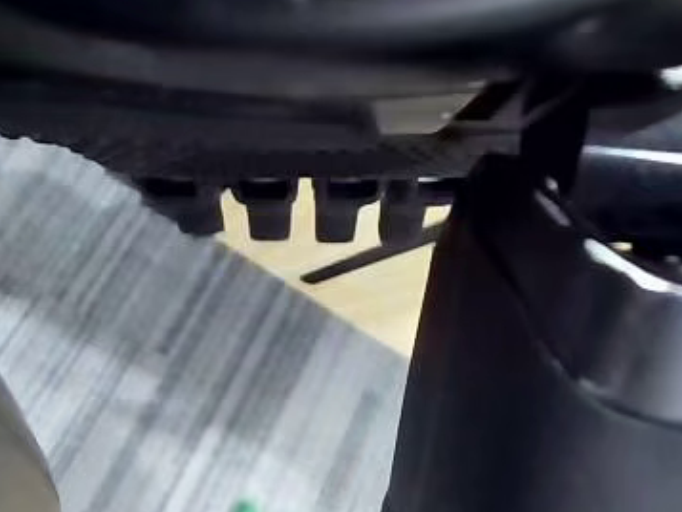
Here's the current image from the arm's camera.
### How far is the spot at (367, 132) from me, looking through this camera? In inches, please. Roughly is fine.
roughly 3in

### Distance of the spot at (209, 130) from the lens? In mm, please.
roughly 68mm

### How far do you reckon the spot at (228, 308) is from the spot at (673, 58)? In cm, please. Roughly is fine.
roughly 59cm

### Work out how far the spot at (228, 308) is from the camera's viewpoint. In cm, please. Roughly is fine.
roughly 62cm

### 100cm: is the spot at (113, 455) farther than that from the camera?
no

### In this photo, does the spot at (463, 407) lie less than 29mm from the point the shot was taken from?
no

